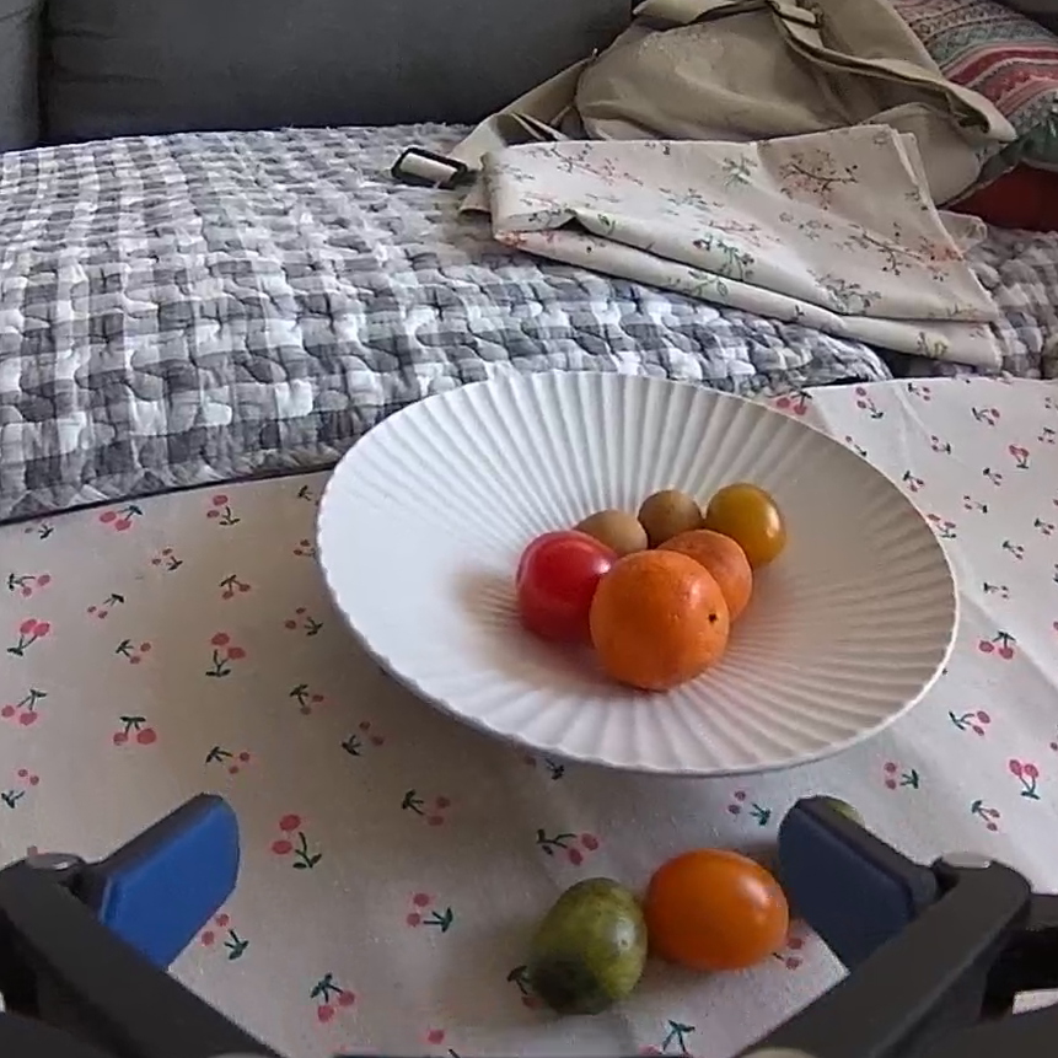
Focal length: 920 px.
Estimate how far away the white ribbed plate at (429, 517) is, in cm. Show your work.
Real size ≈ 20.7 cm
Opposite edges: (319, 523), (955, 623)
Size in the image = √((955 - 319)² + (623 - 523)²) = 644 px
Distance from the camera = focal length × real size / size in the image = 920 × 20.7 / 644 = 29.6 cm
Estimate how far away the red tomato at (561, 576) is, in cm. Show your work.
Real size ≈ 3.6 cm
Opposite edges: (539, 637), (578, 532)
Size in the image = √((578 - 539)² + (637 - 532)²) = 112 px
Distance from the camera = focal length × real size / size in the image = 920 × 3.6 / 112 = 29.6 cm
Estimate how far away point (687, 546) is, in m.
0.30
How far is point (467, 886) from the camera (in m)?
0.23
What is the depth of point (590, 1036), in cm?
20.3
